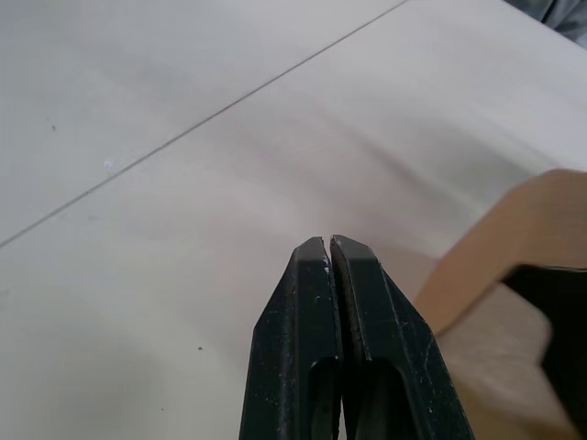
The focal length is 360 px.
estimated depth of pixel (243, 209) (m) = 0.20
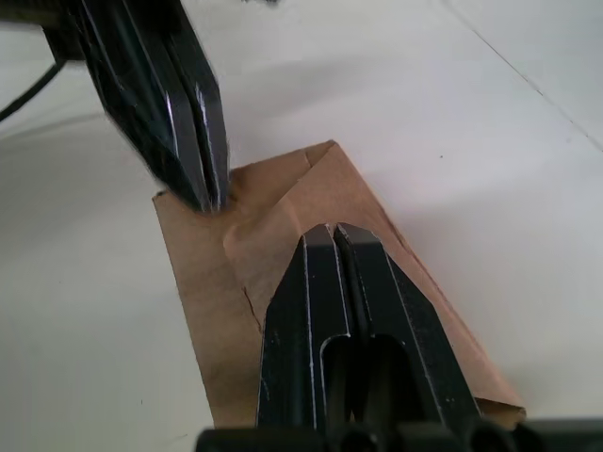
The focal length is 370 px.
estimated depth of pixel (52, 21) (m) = 0.11
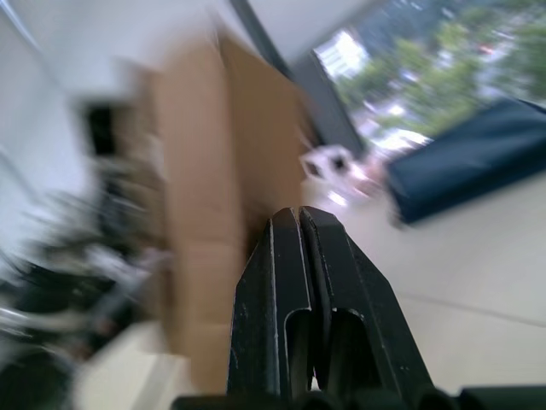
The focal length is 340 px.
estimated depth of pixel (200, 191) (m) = 0.09
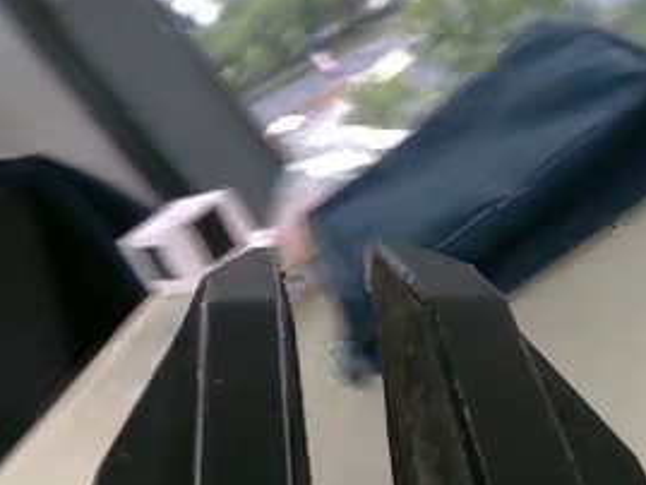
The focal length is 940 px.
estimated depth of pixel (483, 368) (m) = 0.07
